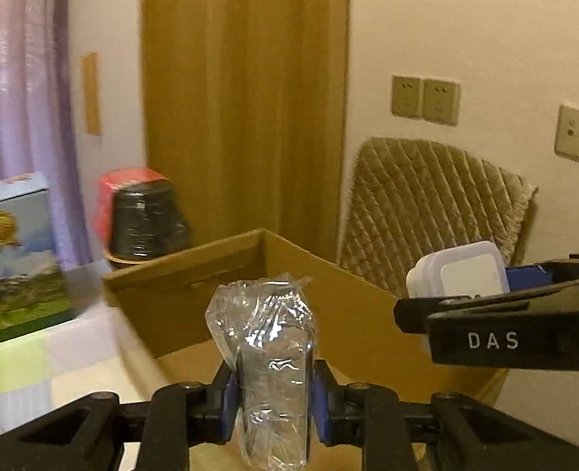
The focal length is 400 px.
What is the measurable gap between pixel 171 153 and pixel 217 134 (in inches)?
4.00

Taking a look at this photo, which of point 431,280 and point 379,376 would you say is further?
point 379,376

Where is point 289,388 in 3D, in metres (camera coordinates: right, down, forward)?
(0.000, 0.052, 0.132)

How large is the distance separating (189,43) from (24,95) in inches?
32.25

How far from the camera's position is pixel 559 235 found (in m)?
0.619

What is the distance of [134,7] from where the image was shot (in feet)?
1.996

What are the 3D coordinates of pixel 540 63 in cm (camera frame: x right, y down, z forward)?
(44.3, -31.4, 56.9)

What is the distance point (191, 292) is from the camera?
457 mm

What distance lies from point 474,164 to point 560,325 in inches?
26.02

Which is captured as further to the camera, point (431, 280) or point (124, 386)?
point (124, 386)

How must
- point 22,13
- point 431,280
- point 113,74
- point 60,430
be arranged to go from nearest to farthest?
point 60,430 < point 431,280 < point 113,74 < point 22,13

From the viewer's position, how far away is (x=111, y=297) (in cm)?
35.1

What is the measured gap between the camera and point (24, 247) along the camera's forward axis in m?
0.442

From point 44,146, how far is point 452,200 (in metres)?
1.258

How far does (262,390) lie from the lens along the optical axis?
13.2cm

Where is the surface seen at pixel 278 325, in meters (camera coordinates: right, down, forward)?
(-0.004, 0.032, 0.142)

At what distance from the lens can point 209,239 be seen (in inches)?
32.94

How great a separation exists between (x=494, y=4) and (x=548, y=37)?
126 mm

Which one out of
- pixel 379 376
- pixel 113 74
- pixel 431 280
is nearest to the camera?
pixel 431 280

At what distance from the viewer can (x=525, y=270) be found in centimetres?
20.8

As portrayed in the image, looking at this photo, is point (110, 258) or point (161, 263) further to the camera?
point (110, 258)

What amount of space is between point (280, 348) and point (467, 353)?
0.220 ft

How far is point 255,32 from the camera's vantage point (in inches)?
29.18
